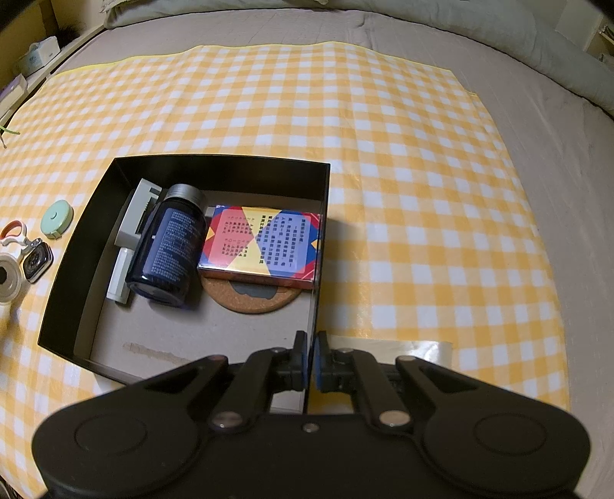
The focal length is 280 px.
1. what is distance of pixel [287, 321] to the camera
About 22.1 centimetres.
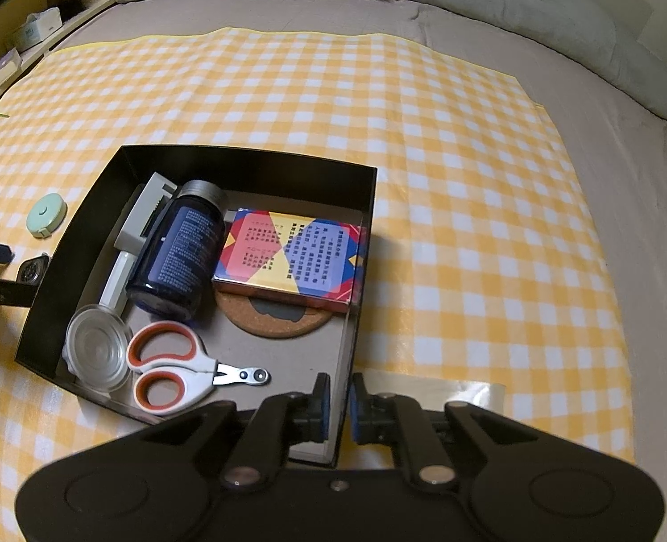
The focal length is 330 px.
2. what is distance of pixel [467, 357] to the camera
About 22.2 centimetres.
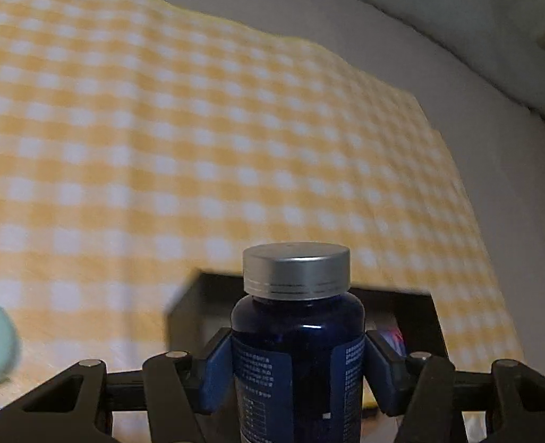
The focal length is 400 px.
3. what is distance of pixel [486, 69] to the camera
About 102.2 centimetres.
